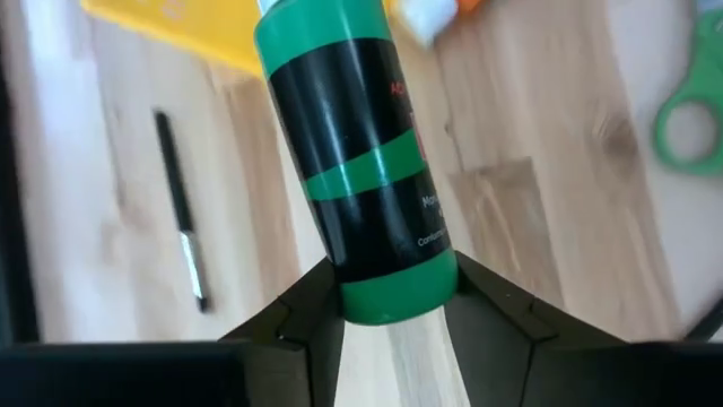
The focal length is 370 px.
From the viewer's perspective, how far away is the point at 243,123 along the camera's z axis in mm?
222

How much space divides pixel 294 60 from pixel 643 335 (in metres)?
0.18

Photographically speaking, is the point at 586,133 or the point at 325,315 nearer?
the point at 325,315

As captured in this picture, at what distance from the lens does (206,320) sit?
0.756ft

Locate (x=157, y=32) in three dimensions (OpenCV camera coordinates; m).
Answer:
(-0.094, -0.079, 0.164)

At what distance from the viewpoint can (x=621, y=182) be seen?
0.16m

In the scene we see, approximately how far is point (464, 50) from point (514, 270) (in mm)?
112

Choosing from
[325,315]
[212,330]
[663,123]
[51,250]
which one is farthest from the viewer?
[51,250]

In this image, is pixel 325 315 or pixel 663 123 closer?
pixel 325 315

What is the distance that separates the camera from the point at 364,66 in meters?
0.08

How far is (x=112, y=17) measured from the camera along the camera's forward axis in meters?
0.17

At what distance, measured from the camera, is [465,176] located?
0.600ft

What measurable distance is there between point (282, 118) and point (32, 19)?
0.33m

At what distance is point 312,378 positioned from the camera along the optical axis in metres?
0.06

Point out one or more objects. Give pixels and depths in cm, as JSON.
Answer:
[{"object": "green paint bottle", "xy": [356, 147], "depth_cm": 8.1}]

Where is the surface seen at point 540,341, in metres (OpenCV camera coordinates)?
(0.028, 0.022, 0.058)

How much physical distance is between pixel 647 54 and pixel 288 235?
196 millimetres

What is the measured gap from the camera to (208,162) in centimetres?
22.9
